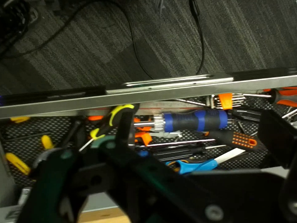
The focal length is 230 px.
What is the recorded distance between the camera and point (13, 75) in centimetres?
125.1

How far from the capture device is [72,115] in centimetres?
41.7

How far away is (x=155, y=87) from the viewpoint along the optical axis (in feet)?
1.168

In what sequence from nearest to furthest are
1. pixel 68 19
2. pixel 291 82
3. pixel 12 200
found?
pixel 291 82
pixel 12 200
pixel 68 19

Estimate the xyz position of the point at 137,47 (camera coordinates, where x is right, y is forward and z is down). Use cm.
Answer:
(-5.9, 121.9, -34.4)

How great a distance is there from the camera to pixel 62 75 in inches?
49.11

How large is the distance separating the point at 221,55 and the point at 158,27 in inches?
15.54

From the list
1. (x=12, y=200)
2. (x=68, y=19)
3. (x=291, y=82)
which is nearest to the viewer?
(x=291, y=82)

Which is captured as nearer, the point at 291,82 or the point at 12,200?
the point at 291,82

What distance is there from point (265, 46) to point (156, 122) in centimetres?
115.4

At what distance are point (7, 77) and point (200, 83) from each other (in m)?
1.224

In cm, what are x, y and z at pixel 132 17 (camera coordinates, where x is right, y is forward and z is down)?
(-8.3, 117.9, -48.7)

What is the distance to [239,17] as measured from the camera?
3.992 feet

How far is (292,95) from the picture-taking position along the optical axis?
405 mm

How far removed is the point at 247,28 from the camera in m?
1.233

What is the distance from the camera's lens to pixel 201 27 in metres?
1.229

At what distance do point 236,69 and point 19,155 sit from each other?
1.186 meters

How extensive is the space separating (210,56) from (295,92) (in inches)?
35.78

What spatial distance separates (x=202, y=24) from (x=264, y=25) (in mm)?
359

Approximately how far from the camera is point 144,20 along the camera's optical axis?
1183 mm

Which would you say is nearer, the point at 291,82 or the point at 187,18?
the point at 291,82

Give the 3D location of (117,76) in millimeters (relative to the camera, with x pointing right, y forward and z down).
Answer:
(-167, 1256, -193)

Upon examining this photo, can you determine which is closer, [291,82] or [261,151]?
[291,82]
